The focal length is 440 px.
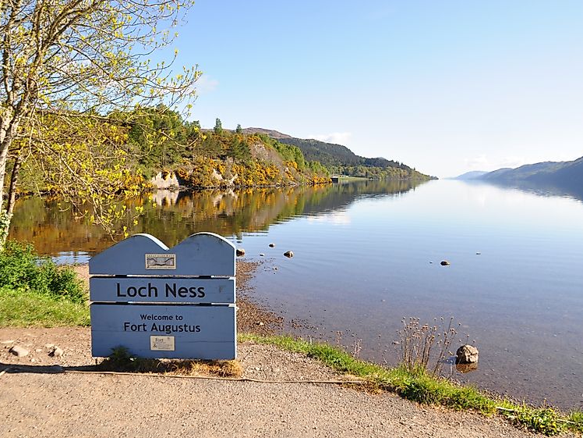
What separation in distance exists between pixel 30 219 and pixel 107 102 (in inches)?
1484

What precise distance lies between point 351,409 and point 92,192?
773 cm

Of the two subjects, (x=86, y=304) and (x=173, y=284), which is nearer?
(x=173, y=284)

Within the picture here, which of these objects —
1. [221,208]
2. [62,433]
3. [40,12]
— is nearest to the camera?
[62,433]

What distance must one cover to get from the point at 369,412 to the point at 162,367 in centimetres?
327

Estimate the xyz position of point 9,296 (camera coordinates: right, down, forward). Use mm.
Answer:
(-7262, 1989, 11193)

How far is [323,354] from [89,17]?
953 cm

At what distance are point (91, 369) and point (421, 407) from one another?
16.3 feet

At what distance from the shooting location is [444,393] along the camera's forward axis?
6300 millimetres

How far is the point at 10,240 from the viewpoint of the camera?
13.8 m

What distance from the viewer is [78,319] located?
1032cm

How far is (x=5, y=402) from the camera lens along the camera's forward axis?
5503 millimetres

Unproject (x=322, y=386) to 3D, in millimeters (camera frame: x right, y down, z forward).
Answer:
(461, 2517, 6571)

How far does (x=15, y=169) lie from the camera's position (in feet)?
42.2

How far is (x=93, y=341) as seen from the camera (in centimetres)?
683

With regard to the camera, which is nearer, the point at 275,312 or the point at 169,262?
the point at 169,262

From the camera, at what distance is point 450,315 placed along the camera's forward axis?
1811 centimetres

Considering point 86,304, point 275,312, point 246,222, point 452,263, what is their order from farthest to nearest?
point 246,222
point 452,263
point 275,312
point 86,304

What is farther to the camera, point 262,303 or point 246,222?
point 246,222

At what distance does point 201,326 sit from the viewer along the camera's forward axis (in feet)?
22.3

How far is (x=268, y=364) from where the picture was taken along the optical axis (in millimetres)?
8090

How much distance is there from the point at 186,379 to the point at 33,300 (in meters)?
6.79

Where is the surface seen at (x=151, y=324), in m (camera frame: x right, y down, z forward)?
(-2.18, 1.64, 6.79)
